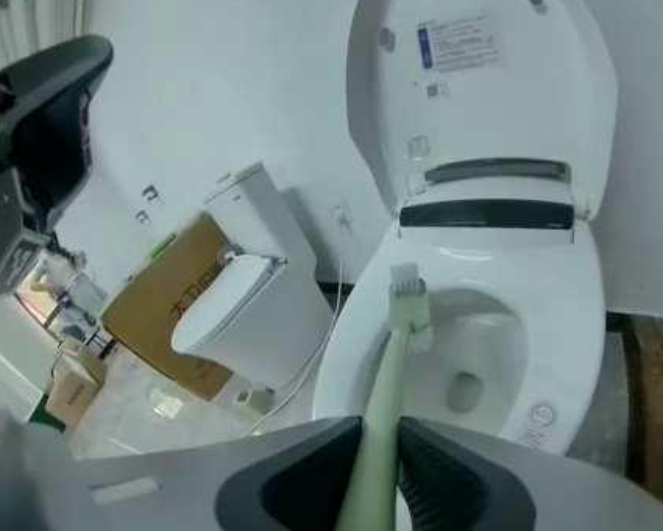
How much more remote from the camera is pixel (400, 102) than the toilet bowl at pixel (571, 328)?
The front-to-back separation from the toilet bowl at pixel (571, 328) back to pixel (400, 102) is 22.1 centimeters.
How much more remote from the camera is pixel (304, 336) than pixel (467, 383)?
The front-to-back separation from pixel (467, 383) back to pixel (304, 336) is 48.6 centimeters.
How much more remote from the camera is pixel (259, 156) than pixel (423, 139)?
The front-to-back separation from pixel (423, 139) back to pixel (259, 156) is 47.4 centimeters.
How much more remote from the camera is pixel (359, 264) than pixel (378, 253)?
The front-to-back separation from pixel (378, 253) back to pixel (359, 264) is 49.6 centimeters.
Checking: how far is pixel (304, 336) from the toilet bowl at pixel (571, 328)?
The distance of pixel (304, 336) from the toilet bowl at pixel (571, 328) is about 84.6 centimeters.
Could you work out the distance between pixel (400, 102) and pixel (423, 139)?
The real-world distance between pixel (400, 102) and pixel (423, 139) is approximately 8.5 centimeters.
Please give distance of pixel (259, 156) from pixel (467, 383).
A string stretched from pixel (259, 156) to pixel (467, 383) would measure 98.7 centimeters.
If you measured straight from pixel (378, 253) to pixel (359, 264) with a ruler, what would you get?
Pixel (378, 253) and pixel (359, 264) are 49.7 centimeters apart.
